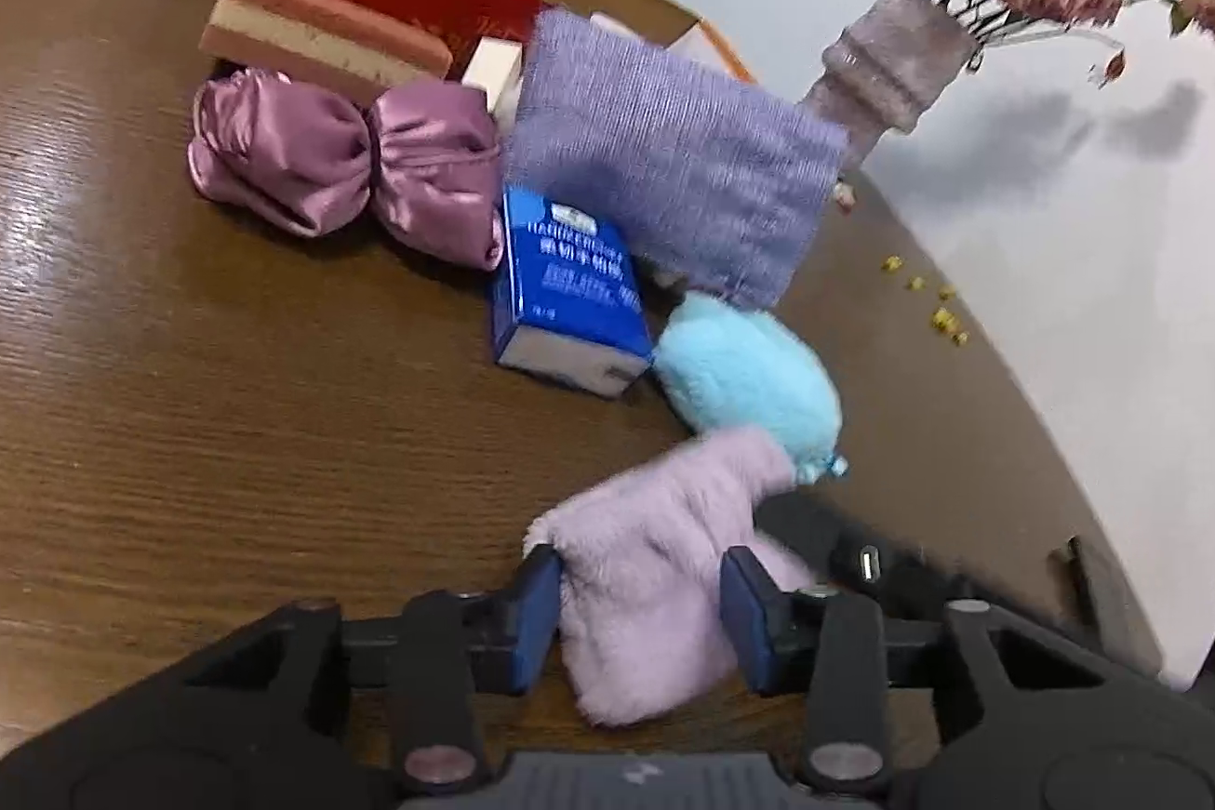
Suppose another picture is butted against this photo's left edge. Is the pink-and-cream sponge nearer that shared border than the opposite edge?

Yes

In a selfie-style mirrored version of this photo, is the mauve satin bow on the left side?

No

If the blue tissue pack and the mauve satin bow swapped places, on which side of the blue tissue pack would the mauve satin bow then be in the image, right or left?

Right

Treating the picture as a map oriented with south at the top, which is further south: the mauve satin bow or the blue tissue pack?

The mauve satin bow

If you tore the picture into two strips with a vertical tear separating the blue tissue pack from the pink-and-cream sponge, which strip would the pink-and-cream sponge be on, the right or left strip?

Left

